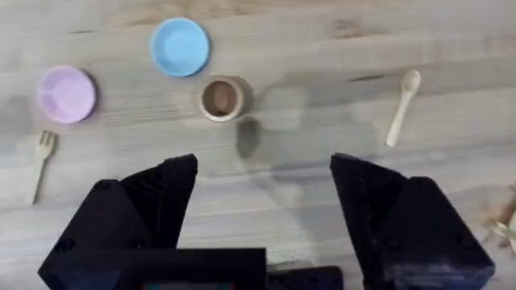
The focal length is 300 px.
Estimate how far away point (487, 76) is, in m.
0.413
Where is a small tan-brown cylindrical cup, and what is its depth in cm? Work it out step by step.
Position in the image: (224, 101)
Edge pixels: (225, 76), (225, 121)
Apparent size = 121 - 76 = 45 px
Actual size ≈ 5.5 cm
Depth = focal length · actual size / apparent size = 300 · 5.5 / 45 = 36.7 cm
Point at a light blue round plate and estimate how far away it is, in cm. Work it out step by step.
Position in the image: (180, 41)
Edge pixels: (150, 47), (209, 47)
Apparent size = 209 - 150 = 59 px
Actual size ≈ 8.1 cm
Depth = focal length · actual size / apparent size = 300 · 8.1 / 59 = 41.2 cm
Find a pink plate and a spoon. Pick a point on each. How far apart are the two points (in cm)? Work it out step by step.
Pink plate: at (65, 88), depth ≈ 41.7 cm
Spoon: at (411, 80), depth ≈ 41.1 cm
Difference in the image plane ≈ 48.7 cm
Depth difference = 41.7 - 41.1 = 0.6 cm
Straight-line distance = √(difference in the image plane² + depth difference²) = √(48.7² + 0.6²) = 48.7 cm
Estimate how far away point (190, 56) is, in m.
0.410
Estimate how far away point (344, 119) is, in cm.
42.2
